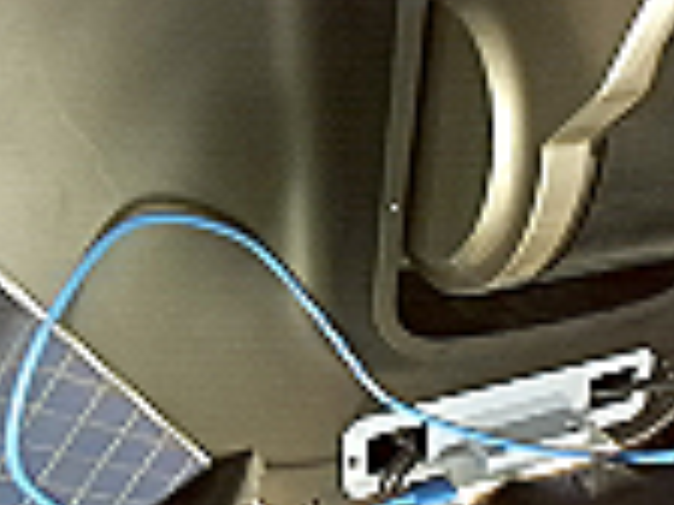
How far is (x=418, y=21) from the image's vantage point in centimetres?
18.9

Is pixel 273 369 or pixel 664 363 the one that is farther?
pixel 664 363

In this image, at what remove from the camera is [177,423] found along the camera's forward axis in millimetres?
256

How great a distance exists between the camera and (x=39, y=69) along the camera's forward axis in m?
0.19

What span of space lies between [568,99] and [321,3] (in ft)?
0.34

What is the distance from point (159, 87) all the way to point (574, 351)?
0.28 meters

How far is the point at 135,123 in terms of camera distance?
0.21 metres

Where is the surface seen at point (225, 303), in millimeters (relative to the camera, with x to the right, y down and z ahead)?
(-50, 23, 242)

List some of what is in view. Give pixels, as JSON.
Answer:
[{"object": "blue cable", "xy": [63, 297]}]

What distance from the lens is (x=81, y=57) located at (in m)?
0.19

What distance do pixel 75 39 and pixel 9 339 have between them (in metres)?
0.46

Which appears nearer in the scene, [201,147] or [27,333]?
[201,147]

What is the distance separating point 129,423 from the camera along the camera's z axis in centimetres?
64.5

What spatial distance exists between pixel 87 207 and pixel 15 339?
42.7 cm

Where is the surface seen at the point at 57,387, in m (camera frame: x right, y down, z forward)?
(-0.311, 0.151, 0.589)

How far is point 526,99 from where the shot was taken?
0.538 ft

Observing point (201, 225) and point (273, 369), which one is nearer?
point (201, 225)

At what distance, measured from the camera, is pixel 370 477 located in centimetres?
30.7
